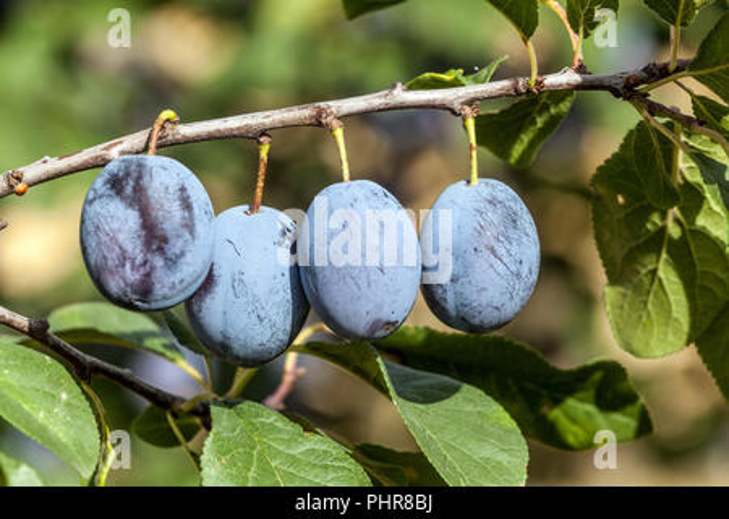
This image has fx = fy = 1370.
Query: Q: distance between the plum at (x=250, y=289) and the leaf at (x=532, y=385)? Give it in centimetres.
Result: 12.1 centimetres
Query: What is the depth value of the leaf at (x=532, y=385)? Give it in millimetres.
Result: 410 millimetres
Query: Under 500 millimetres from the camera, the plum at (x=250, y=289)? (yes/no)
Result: Yes
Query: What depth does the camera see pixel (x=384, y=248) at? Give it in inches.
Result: 12.4 inches
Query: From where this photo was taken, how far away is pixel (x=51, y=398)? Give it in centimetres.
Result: 31.8 centimetres
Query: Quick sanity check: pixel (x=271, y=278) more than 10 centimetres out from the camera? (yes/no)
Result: Yes
